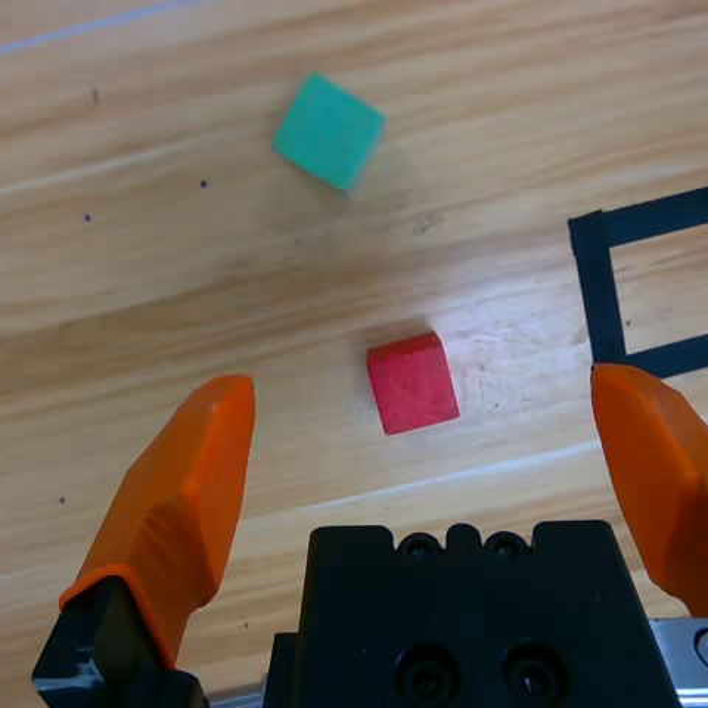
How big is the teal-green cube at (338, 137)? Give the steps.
Physical size: about 4.3 cm
Edges: (289, 109), (371, 156)
Size in pixels = sqrt((371 - 289)^2 + (156 - 109)^2) = 95 px
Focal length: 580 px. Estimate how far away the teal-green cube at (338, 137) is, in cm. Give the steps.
Depth = focal length * physical size / size in pixels = 580 * 4.3 / 95 = 26.3 cm
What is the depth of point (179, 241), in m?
0.320
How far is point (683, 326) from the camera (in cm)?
33.4
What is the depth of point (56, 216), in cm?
31.6
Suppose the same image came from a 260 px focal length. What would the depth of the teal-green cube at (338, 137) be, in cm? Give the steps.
Depth = focal length * physical size / size in pixels = 260 * 4.3 / 95 = 11.8 cm
